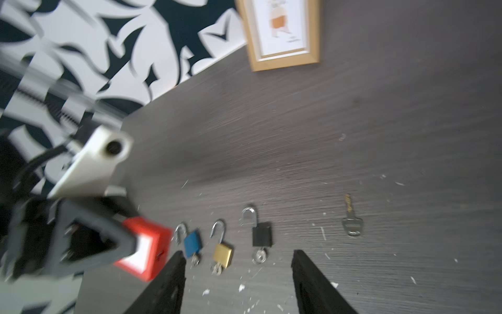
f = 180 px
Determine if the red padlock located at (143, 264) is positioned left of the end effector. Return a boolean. True
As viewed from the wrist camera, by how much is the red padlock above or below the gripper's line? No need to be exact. Down 2 in
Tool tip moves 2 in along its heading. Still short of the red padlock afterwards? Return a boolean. False
